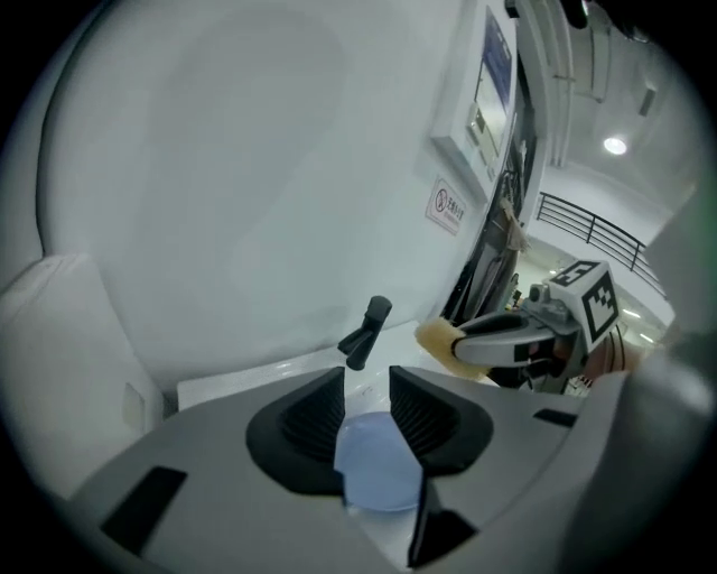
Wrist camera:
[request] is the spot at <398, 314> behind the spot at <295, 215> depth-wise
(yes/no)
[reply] yes
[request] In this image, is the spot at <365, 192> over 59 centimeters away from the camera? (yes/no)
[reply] no
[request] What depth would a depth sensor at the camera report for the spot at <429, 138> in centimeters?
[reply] 28.5 centimeters
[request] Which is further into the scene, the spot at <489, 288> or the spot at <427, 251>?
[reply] the spot at <489, 288>
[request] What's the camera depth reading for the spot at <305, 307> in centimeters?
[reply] 29.9 centimeters
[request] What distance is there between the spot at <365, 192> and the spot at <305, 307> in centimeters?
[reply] 23.1 centimeters
